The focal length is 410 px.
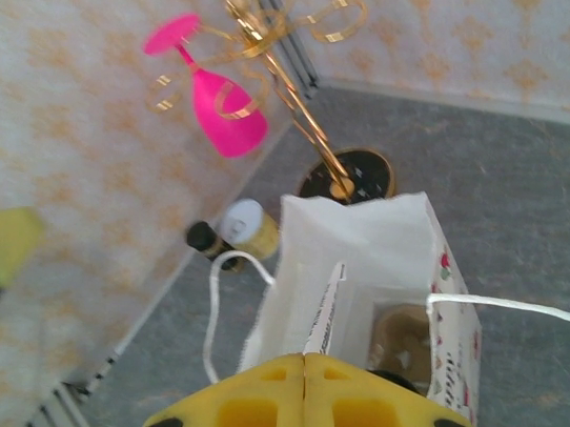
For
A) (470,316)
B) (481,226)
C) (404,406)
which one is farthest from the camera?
(481,226)

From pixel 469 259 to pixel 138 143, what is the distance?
1.709 ft

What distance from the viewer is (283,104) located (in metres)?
0.87

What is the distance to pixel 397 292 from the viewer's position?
0.42 metres

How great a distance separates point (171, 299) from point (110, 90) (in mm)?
336

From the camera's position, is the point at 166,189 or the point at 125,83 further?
the point at 166,189

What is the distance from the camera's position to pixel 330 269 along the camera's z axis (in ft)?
1.07

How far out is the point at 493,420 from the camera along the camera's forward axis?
1.288 ft

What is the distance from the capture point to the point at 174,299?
2.243 feet

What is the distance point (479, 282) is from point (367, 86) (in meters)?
0.44

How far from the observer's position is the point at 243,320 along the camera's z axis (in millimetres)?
595

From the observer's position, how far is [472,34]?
0.56m

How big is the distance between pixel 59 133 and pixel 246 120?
10.49 inches

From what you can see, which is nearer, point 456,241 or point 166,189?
point 456,241

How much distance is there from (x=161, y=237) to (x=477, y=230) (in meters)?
0.53

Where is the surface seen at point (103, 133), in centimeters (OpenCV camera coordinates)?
(-27.0, -12.0, 62.7)

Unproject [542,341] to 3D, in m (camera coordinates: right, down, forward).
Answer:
(0.268, 0.133, 0.409)

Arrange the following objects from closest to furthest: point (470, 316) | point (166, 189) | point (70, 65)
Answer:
point (470, 316) < point (70, 65) < point (166, 189)

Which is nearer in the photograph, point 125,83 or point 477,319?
point 477,319

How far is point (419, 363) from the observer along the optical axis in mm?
443

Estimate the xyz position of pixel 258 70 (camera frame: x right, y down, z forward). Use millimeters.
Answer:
(-51, -275, 799)

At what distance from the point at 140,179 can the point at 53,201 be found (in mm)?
133

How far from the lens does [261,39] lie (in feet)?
1.33
